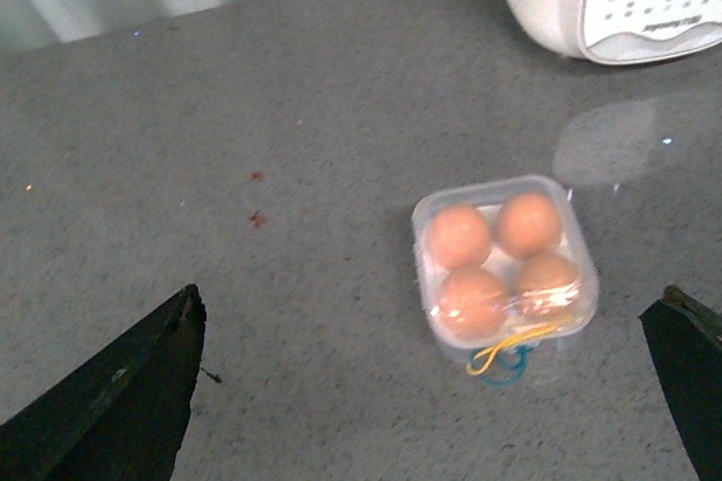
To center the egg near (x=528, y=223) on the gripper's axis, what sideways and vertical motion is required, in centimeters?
It's 8.7 cm right and 11.7 cm down.
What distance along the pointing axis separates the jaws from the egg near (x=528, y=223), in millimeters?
The egg near (x=528, y=223) is 205 mm ahead.
